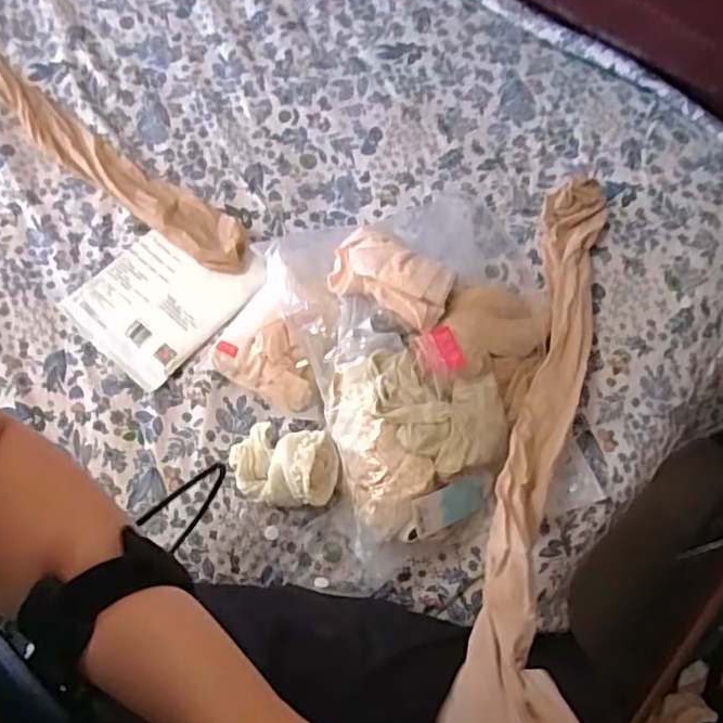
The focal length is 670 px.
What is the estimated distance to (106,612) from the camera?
0.275 meters

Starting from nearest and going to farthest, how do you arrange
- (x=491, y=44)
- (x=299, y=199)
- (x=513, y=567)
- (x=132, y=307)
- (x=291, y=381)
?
(x=513, y=567) → (x=291, y=381) → (x=132, y=307) → (x=299, y=199) → (x=491, y=44)

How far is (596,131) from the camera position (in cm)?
75.8

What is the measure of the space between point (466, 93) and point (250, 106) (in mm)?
238

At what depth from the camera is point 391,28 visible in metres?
0.826

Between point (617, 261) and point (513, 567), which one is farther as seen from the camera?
point (617, 261)

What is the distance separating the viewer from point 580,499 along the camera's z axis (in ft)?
1.871

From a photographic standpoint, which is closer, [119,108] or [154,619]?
[154,619]

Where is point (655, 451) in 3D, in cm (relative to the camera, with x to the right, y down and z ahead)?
(28.5, 9.1, 63.8)

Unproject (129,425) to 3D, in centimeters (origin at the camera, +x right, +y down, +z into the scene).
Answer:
(-21.1, 6.2, 60.5)

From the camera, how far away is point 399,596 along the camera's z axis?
0.550 m

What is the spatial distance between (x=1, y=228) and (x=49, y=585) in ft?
1.739

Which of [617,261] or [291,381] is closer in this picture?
[291,381]

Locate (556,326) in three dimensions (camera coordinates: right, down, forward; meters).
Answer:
(0.181, -0.028, 0.626)

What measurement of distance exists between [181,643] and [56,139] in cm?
64.5

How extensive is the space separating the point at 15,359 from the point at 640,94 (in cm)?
71.1

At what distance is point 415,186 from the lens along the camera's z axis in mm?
723

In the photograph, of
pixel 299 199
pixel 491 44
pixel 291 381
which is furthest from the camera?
pixel 491 44

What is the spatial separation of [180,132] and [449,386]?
1.403ft

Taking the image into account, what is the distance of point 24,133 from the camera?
0.760 metres

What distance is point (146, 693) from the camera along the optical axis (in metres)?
0.260

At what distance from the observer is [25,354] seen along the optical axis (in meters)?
0.636

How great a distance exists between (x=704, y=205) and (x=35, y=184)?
2.279ft
